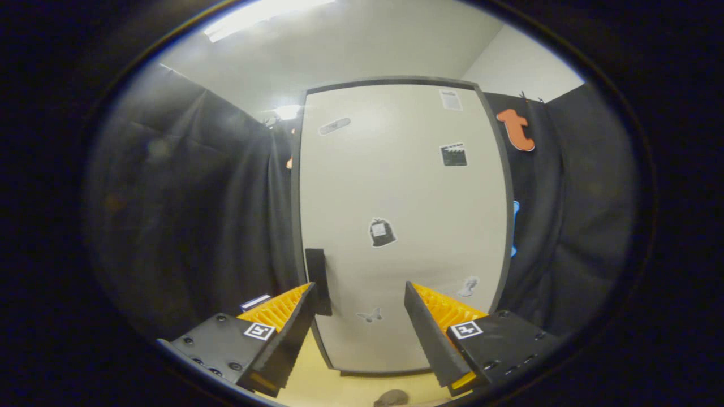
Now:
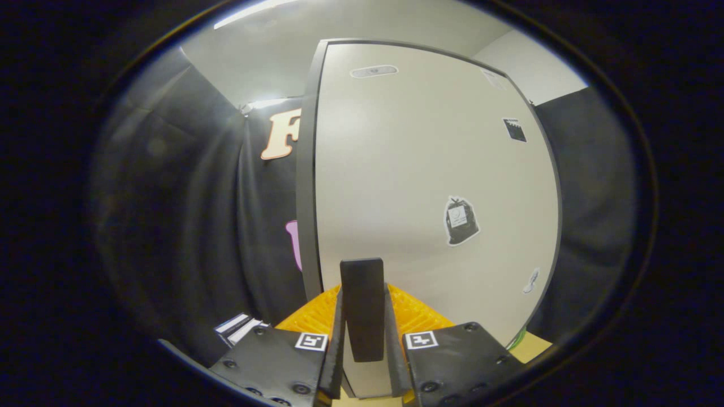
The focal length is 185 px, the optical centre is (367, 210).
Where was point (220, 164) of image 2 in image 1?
[252, 172]
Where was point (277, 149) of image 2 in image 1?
hidden
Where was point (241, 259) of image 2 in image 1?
[271, 250]
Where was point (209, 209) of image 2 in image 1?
[244, 210]
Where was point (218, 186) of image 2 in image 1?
[251, 191]
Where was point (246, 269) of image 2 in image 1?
[274, 258]
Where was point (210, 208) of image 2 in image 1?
[245, 209]
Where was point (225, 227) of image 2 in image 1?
[259, 224]
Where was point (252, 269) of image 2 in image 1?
[279, 258]
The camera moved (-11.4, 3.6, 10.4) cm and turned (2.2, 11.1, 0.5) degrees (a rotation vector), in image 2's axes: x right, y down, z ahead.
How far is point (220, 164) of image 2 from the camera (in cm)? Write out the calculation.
Same point in image 1: (252, 172)
Lens distortion: too large to triangulate
Depth ≈ 57.6 cm
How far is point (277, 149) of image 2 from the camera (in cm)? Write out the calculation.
Same point in image 1: hidden, so can't triangulate
Depth ≈ 65.5 cm
